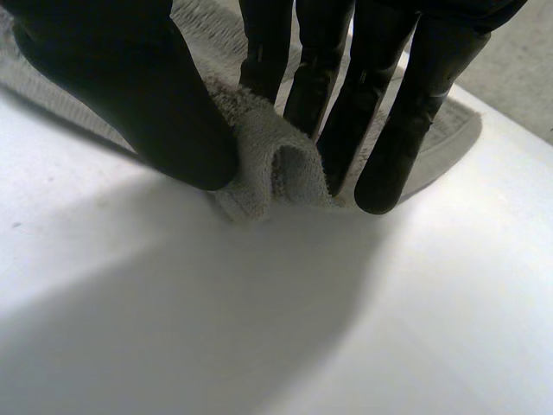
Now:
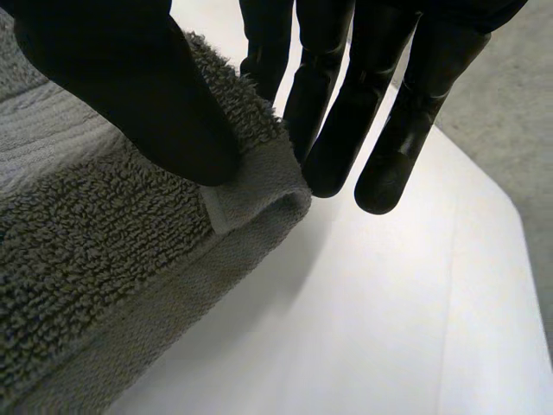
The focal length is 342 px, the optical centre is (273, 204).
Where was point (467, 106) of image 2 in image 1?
out of view
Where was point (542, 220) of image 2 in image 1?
out of view
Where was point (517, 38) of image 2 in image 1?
out of view
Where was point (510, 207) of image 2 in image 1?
out of view
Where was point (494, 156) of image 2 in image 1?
out of view
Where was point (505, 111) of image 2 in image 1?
out of view
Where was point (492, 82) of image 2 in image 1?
out of view
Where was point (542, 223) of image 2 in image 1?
out of view
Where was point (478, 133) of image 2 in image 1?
out of view
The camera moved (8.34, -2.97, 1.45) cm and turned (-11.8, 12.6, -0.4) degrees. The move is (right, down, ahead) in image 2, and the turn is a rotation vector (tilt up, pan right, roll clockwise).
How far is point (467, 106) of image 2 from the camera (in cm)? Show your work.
Match in image 1: out of view, so can't triangulate
Depth: about 50.7 cm
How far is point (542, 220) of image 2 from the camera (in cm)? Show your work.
Match in image 1: out of view, so can't triangulate
Depth: about 53.0 cm
